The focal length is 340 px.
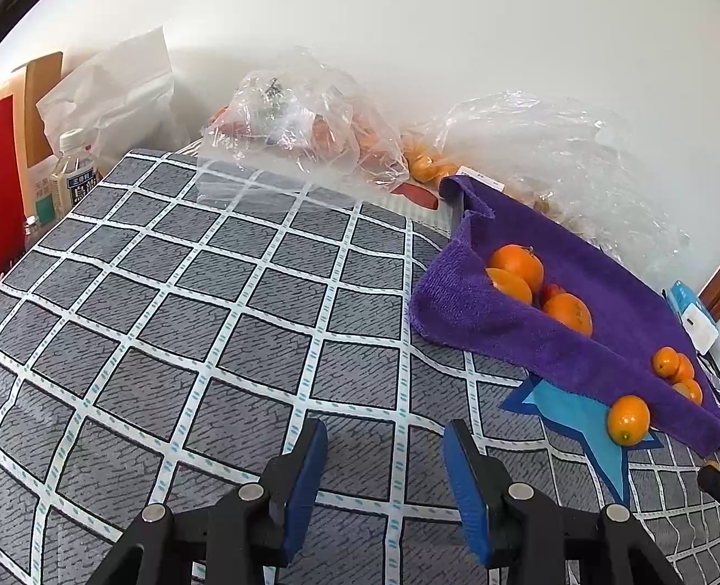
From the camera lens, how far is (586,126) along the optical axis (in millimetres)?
300

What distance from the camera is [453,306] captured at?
0.557 ft

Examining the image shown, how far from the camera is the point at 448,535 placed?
0.099 meters

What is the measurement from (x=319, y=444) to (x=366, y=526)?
0.118ft

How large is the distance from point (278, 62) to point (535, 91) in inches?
14.21

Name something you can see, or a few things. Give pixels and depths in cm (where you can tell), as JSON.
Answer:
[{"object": "bottle", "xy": [76, 173]}, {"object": "towel", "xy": [506, 323], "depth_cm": 17.0}]

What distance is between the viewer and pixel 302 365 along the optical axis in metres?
0.145

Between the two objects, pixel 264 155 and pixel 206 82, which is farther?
pixel 206 82

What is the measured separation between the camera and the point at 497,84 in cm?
37.7

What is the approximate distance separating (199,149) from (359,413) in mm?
237

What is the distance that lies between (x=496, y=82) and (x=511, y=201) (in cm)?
20.8

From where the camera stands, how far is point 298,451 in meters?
0.090

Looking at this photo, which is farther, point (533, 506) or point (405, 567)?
point (405, 567)

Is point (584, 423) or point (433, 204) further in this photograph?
point (433, 204)

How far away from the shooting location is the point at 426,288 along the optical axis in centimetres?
17.2

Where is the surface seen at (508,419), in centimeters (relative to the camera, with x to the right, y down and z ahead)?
(7.6, 6.3, 15.2)

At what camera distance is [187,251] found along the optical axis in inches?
7.09

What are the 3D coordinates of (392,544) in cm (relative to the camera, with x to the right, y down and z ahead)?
(1.0, 8.7, 9.3)
